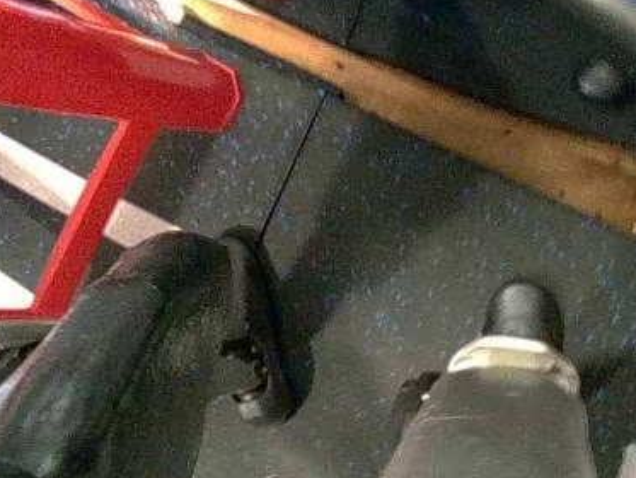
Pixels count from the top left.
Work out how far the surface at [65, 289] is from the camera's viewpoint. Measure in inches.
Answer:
25.4 inches
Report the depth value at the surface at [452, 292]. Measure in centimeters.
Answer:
62.8 centimeters
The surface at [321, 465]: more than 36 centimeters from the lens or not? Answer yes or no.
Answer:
Yes
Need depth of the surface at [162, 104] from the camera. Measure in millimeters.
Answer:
597 millimeters
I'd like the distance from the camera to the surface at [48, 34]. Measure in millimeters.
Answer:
482 millimeters
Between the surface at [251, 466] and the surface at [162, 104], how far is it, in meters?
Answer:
0.368 meters
